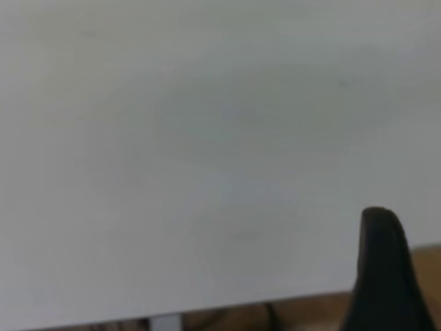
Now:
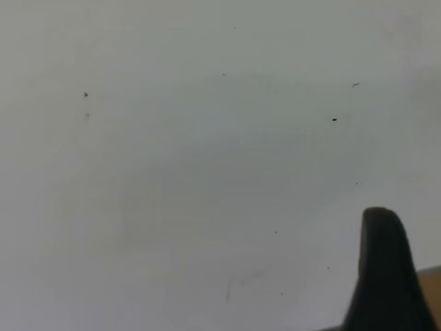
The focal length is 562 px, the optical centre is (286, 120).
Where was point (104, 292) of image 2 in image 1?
[92, 237]
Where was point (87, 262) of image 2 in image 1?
[78, 205]
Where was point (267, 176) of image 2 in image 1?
[264, 135]
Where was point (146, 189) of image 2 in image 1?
[141, 137]
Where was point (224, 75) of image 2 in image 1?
[228, 25]
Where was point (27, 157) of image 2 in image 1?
[21, 93]
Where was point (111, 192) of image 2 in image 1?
[105, 137]
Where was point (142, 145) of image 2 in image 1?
[139, 91]
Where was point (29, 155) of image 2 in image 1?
[24, 91]
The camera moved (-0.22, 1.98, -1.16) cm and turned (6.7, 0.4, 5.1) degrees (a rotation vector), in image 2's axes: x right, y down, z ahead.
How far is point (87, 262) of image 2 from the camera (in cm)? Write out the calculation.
In image 1: (78, 205)
Lens distortion: small
With the camera's turn undone = (78, 205) rotated by (-6.7, -0.4, -5.1) degrees = (79, 293)
Disparity in y = 293 - 262 = 31 px
Pixels from centre = 293 - 120 = 173 px
Depth = (focal length * move down - pixels from centre * move ahead) / disparity = (562 * 1.98 - 173 * (-1.16)) / 31 = (1112.76 - (-200.68)) / 31 = 1313.44 / 31 = 42.4 cm
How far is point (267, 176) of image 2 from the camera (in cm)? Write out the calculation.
In image 1: (264, 135)
Lens distortion: small
With the camera's turn undone = (264, 135) rotated by (-6.7, -0.4, -5.1) degrees = (264, 203)
Disparity in y = 203 - 176 = 27 px
Pixels from centre = 203 - 120 = 83 px
Depth = (focal length * move down - pixels from centre * move ahead) / disparity = (562 * 1.98 - 83 * (-1.16)) / 27 = (1112.76 - (-96.28)) / 27 = 1209.04 / 27 = 44.8 cm
